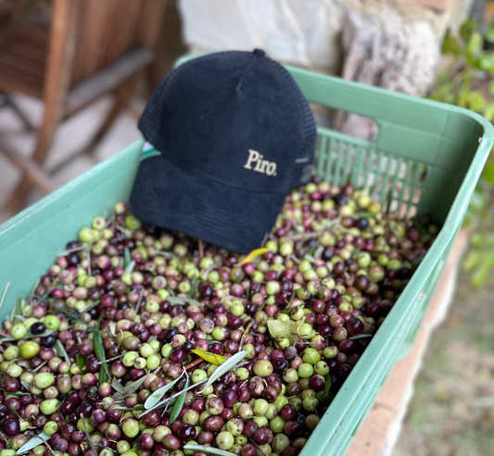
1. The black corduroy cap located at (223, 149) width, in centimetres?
That'd be about 18.0 centimetres.
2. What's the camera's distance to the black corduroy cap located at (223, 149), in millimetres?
Somewhere near 789 millimetres.
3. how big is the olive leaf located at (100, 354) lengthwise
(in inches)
I make the olive leaf located at (100, 354) about 2.1 inches.
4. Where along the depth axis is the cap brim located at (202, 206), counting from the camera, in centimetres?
80.1 centimetres from the camera.
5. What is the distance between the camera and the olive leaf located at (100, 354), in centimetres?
Looks like 73.5 centimetres.
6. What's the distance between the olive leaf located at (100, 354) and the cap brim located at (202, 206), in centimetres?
I'd say 18.3 centimetres.
